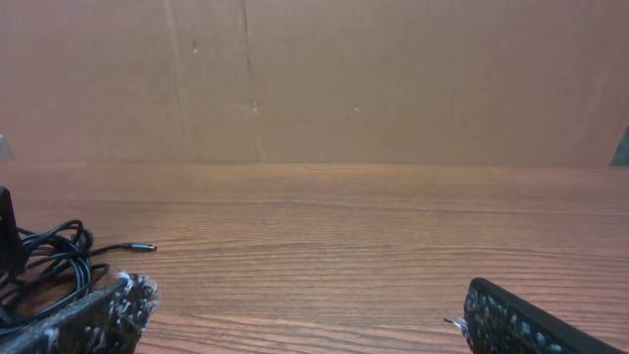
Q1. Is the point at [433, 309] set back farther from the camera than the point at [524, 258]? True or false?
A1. false

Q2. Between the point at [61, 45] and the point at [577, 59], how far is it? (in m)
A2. 0.913 metres

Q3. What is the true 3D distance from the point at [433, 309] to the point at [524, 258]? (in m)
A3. 0.147 metres

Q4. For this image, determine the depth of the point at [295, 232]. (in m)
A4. 0.431 metres

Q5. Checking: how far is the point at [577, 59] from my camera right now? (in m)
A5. 0.519 metres

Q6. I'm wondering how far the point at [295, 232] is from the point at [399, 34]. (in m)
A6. 0.368 metres

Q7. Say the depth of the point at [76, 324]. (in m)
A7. 0.065 metres

